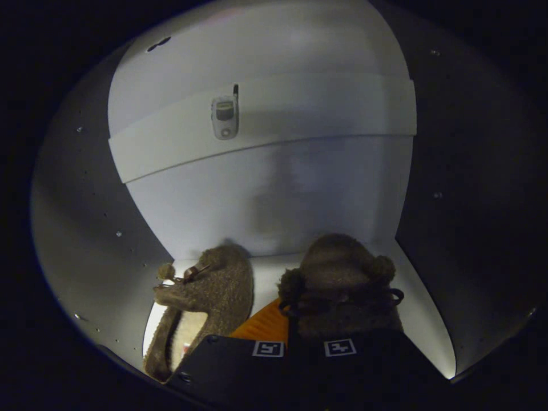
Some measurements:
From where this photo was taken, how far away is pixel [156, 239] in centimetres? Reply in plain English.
Close to 26.3 cm.

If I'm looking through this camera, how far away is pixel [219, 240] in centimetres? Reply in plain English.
Depth: 25.8 cm.

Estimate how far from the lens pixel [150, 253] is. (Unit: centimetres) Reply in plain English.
Roughly 23.8 cm from the viewpoint.

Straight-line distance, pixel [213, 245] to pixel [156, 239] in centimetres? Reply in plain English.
roughly 10.5 cm

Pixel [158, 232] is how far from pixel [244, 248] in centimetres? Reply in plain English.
14.5 cm

